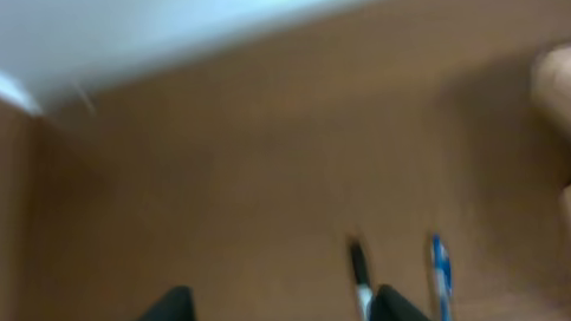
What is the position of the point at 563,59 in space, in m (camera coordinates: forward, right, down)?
(0.363, 0.266, -0.097)

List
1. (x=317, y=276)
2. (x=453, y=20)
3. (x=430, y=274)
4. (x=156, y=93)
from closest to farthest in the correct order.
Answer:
(x=430, y=274) → (x=317, y=276) → (x=453, y=20) → (x=156, y=93)

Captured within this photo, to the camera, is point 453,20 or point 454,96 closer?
point 454,96

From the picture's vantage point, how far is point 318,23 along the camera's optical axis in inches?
19.87

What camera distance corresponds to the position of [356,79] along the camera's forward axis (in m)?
0.46

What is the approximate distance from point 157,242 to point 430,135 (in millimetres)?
345

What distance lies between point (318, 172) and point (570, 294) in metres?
0.26

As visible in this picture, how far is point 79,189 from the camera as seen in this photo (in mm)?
537

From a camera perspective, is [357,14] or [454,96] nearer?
[454,96]

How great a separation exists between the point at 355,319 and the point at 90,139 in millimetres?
441

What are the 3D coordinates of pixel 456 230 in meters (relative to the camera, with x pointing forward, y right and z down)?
(0.374, 0.169, 0.069)

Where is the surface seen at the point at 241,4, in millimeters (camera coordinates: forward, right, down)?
(501, -56, -202)

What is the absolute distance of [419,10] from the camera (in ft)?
1.53

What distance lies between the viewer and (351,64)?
0.47m

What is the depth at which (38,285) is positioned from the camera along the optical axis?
1.660ft

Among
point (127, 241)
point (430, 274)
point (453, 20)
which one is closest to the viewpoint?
point (430, 274)

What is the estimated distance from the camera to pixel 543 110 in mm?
386

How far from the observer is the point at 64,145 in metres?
0.57

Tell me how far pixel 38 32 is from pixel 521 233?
1.996 ft

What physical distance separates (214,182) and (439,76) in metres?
0.29

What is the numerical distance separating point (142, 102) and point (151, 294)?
0.878ft

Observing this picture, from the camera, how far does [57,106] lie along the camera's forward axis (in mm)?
605

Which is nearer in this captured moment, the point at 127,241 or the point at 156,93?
the point at 127,241
